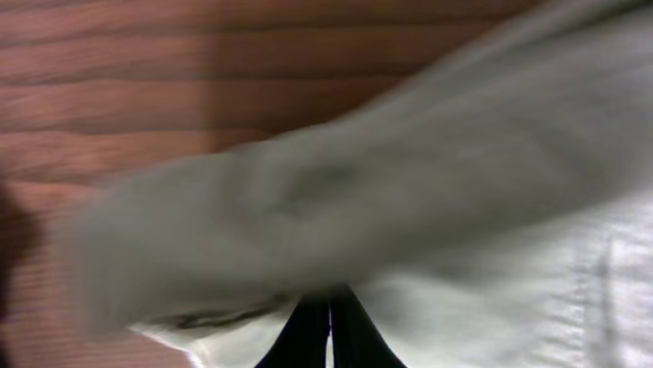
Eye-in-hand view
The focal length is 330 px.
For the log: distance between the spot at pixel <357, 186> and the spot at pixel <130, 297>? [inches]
That's roughly 3.7 inches.
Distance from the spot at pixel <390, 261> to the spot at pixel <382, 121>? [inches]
It's about 1.9 inches.
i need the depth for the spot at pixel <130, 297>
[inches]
Approximately 4.7 inches.
